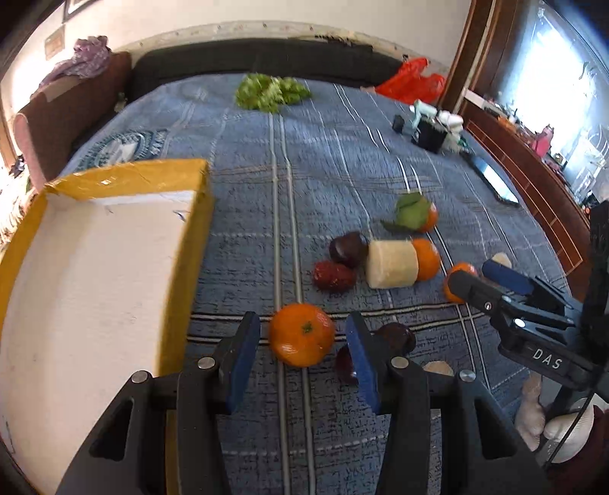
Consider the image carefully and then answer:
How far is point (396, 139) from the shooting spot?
0.316 m

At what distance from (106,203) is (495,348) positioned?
0.409m

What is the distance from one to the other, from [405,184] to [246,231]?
19.0cm

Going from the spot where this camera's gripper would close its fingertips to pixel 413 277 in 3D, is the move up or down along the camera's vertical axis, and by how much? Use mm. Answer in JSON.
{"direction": "up", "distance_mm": 20}

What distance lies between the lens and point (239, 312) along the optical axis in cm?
14.7

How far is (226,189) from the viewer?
0.210m

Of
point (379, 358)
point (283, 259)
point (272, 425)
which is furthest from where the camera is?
point (283, 259)

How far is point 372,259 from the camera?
0.522ft

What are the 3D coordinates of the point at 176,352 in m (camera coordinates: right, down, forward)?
(-0.067, 0.051, 0.102)

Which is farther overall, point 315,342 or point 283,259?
point 283,259

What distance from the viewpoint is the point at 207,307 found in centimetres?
14.5

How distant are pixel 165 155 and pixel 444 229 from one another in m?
0.341

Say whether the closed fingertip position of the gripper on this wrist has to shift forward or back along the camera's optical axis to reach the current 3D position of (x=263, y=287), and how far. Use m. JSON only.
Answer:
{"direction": "forward", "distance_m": 0.030}

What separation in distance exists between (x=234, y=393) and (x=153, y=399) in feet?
0.103

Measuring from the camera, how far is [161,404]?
0.201ft

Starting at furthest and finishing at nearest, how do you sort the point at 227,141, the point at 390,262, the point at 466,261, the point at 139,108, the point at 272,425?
the point at 139,108
the point at 227,141
the point at 466,261
the point at 390,262
the point at 272,425

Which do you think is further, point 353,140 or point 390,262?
point 353,140

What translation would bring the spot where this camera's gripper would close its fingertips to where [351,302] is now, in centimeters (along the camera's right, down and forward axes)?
(3.4, -0.2, 3.2)

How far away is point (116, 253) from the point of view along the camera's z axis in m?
0.150

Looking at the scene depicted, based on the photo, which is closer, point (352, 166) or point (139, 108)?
point (352, 166)

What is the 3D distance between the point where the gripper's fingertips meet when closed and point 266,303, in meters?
0.034

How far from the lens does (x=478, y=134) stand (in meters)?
0.874

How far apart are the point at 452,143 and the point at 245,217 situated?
42.9 cm

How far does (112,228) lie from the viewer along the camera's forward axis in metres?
0.162

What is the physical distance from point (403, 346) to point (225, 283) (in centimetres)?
12.6

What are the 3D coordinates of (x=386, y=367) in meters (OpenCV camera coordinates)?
(0.030, 0.040, 0.075)

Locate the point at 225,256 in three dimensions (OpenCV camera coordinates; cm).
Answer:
(-5.9, 0.0, 16.9)
